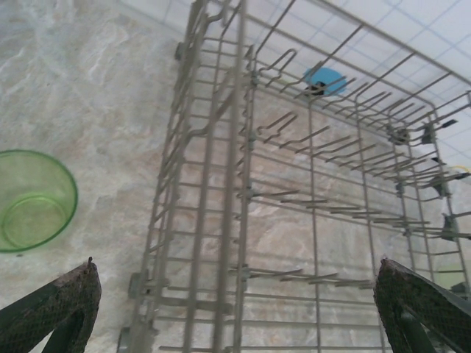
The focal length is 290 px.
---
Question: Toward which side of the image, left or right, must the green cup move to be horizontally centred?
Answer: Right

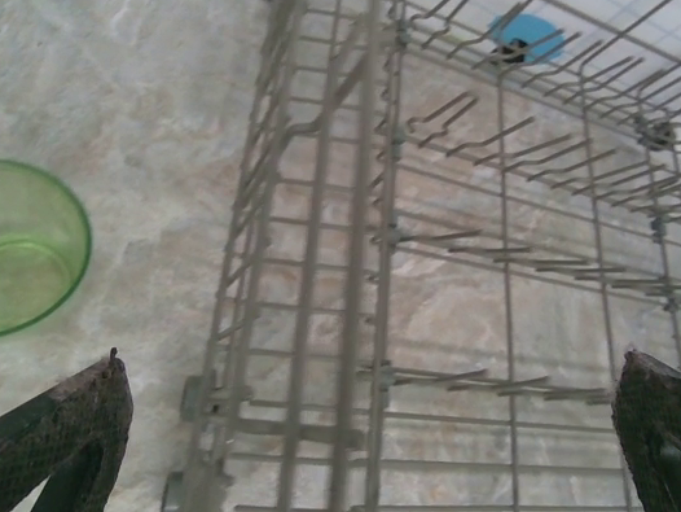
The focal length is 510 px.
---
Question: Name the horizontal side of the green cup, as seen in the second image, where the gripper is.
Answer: Right

